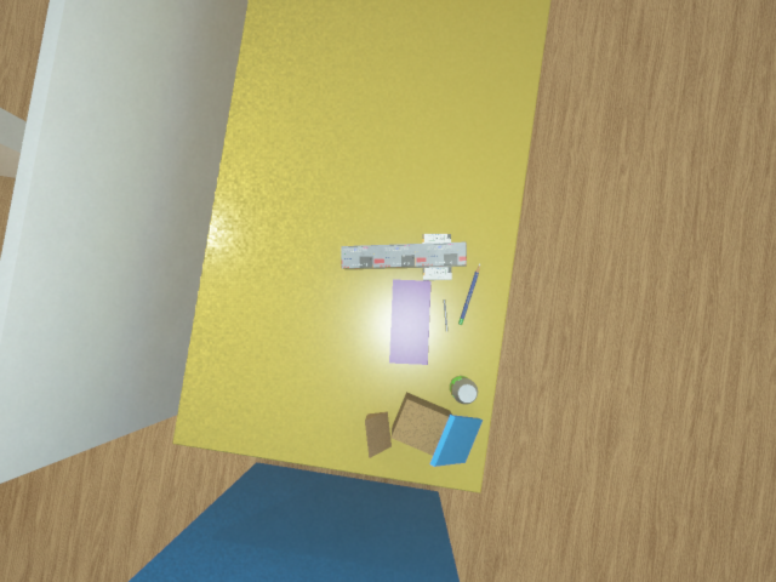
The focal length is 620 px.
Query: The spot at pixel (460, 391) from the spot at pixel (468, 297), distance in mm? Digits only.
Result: 193
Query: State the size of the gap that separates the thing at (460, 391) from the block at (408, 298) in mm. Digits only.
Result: 61
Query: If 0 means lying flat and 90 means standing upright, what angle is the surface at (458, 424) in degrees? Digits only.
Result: 66
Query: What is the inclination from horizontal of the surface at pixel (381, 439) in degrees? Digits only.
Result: 66
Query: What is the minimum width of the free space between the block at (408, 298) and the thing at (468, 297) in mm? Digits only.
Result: 58
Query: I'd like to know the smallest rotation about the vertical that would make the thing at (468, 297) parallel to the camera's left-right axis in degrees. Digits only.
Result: 72
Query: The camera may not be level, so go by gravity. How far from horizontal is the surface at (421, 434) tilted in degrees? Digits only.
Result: 0
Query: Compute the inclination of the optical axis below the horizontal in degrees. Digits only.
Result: 86
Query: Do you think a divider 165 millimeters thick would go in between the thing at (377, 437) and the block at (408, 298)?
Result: No
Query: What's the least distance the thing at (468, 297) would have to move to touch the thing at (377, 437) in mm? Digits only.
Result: 207
